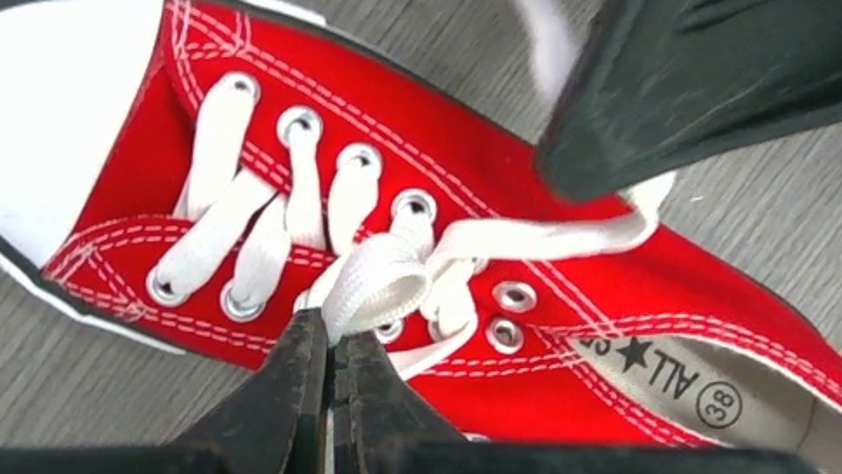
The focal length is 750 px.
Q1. Which side of the white toe cap at (35, 85) are the gripper jaws on in the image, right or left?
A1. right

Q2. Is the gripper on the left-hand side of the red shoe?
A2. No.

